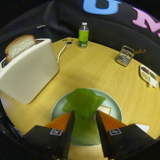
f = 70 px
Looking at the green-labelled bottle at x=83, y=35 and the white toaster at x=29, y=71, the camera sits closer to the white toaster.
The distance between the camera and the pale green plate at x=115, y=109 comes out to 18 centimetres.
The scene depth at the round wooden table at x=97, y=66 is 34 centimetres.
